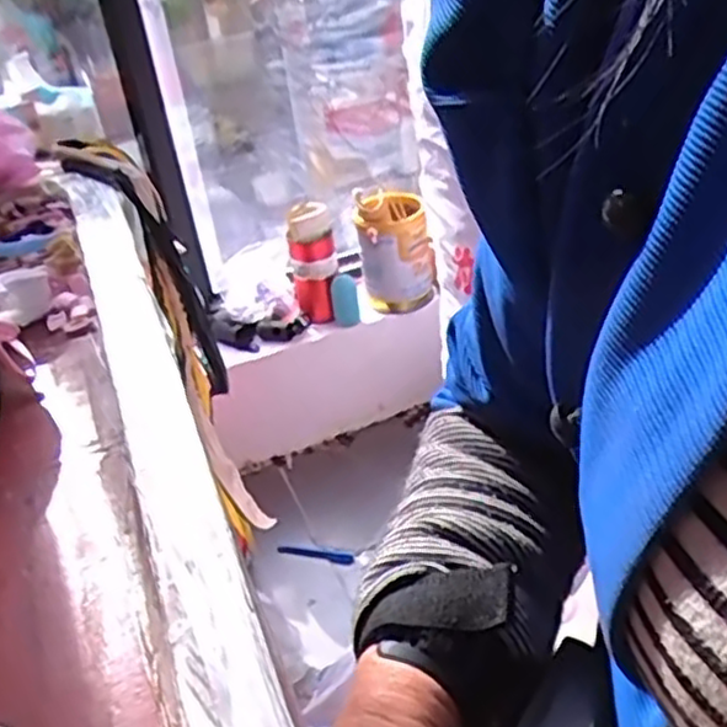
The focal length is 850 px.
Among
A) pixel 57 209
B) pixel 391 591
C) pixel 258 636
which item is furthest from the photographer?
pixel 57 209

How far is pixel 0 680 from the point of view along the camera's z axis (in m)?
0.381

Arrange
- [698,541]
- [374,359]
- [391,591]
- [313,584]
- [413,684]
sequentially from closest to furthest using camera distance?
[698,541] → [413,684] → [391,591] → [313,584] → [374,359]

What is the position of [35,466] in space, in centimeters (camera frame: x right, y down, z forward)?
(-19.9, 6.3, 51.4)

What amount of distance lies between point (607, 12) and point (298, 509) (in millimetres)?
1301

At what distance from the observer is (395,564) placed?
0.306 m

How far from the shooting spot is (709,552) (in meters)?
0.177

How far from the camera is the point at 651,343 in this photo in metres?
0.197

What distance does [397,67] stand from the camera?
5.964 feet

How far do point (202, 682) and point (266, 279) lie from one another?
1.211 m

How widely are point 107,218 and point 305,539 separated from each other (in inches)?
30.33

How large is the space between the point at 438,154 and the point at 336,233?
0.401 metres

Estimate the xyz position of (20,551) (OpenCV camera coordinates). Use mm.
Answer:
(-186, 102, 459)

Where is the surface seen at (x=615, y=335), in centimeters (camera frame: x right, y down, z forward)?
(6.1, -0.7, 20.6)

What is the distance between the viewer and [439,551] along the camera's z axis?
304 millimetres

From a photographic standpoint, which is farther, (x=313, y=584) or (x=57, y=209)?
(x=313, y=584)

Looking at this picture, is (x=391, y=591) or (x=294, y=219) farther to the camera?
(x=294, y=219)

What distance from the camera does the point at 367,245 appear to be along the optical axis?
4.930 ft

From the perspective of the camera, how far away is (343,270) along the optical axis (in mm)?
1537

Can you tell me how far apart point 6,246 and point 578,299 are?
0.626 m

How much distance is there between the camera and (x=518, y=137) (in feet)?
0.745

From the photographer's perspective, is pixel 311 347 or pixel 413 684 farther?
pixel 311 347

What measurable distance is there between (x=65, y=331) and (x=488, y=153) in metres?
0.489
